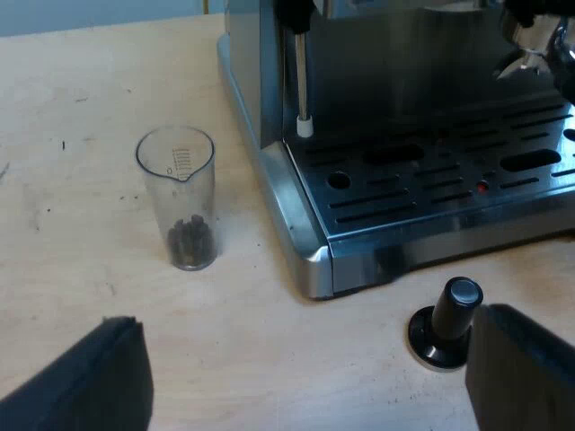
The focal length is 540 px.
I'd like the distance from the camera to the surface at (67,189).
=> 0.484 m.
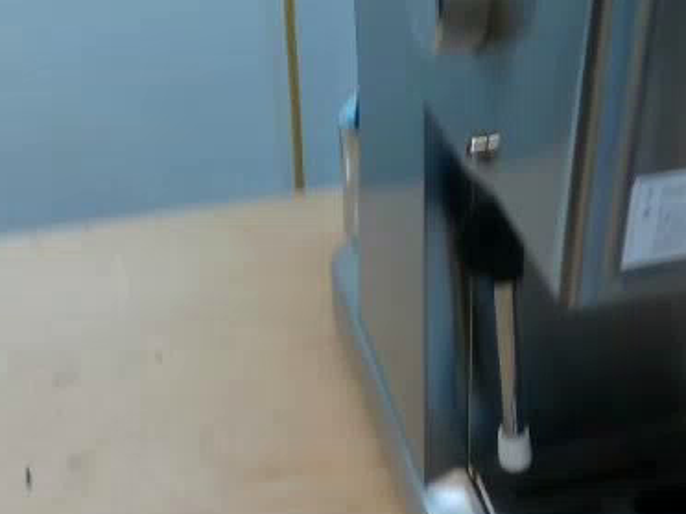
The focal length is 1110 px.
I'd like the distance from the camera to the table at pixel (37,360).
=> 0.604 m.
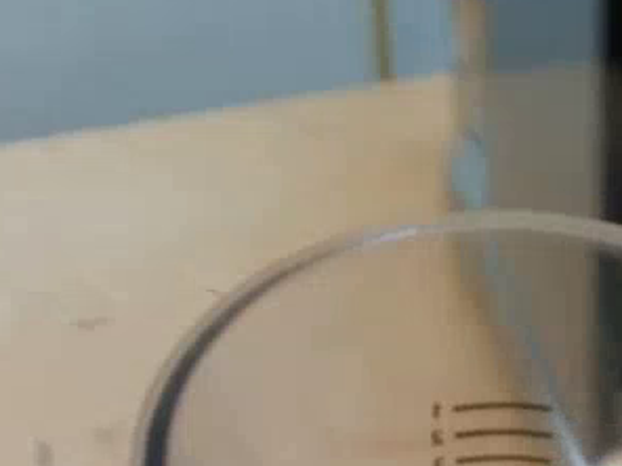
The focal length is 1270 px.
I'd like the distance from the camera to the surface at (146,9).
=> 0.986 m.
